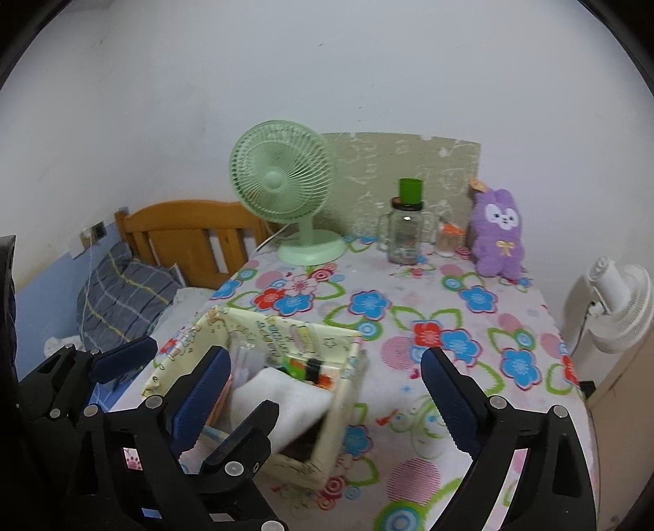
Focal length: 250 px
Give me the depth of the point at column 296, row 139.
15.4 inches

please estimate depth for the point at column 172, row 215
32.2 inches

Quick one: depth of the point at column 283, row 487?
7.7 inches

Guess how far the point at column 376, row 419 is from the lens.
10.3 inches

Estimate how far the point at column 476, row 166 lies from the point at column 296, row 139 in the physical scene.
17.1 inches

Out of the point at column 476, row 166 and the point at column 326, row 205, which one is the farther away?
the point at column 326, row 205

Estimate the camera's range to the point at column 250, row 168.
16.9 inches

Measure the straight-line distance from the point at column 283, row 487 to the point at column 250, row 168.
19.7 inches

